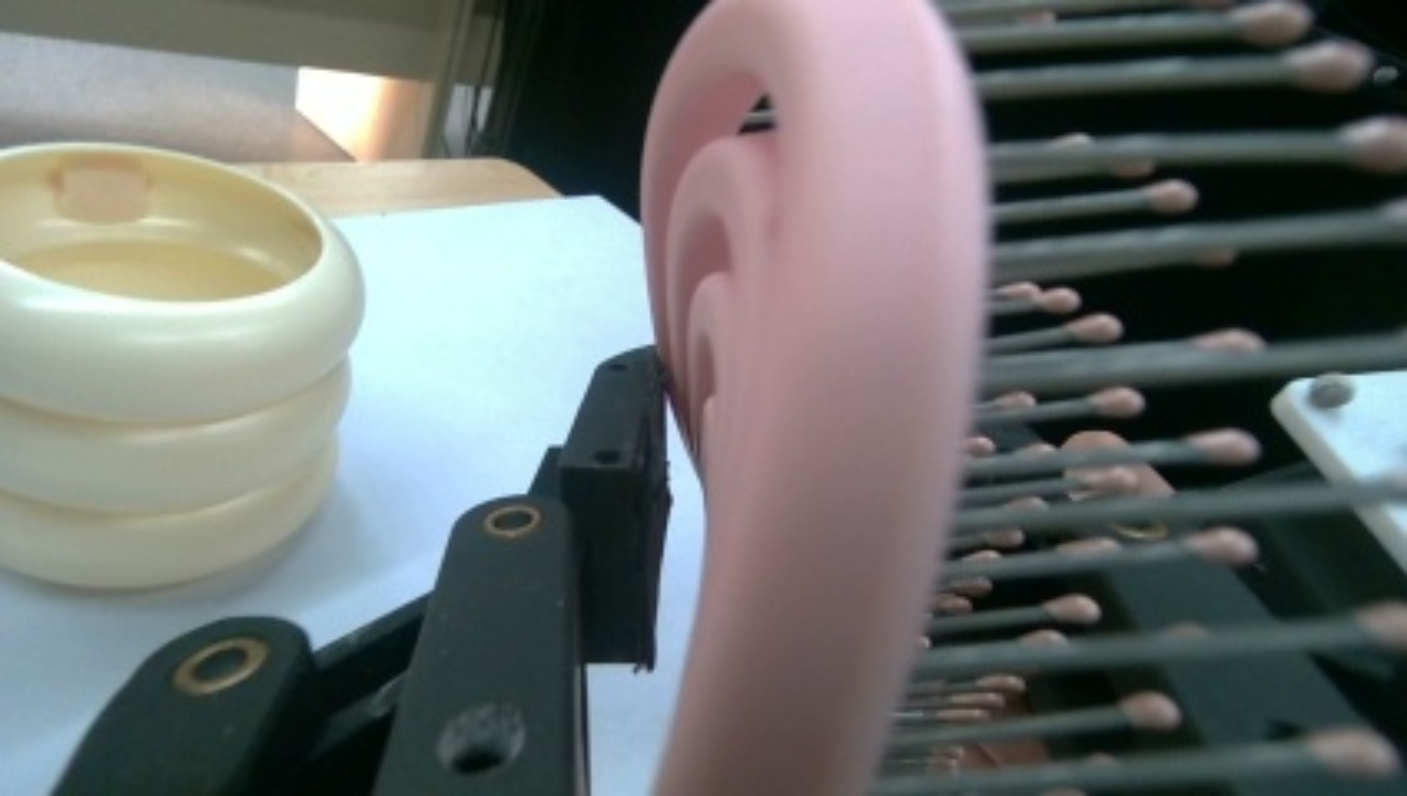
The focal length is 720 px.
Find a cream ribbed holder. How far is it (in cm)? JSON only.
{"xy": [240, 336], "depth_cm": 17.9}
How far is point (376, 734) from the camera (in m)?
0.06
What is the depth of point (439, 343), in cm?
36.1
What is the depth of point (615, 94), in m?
1.28
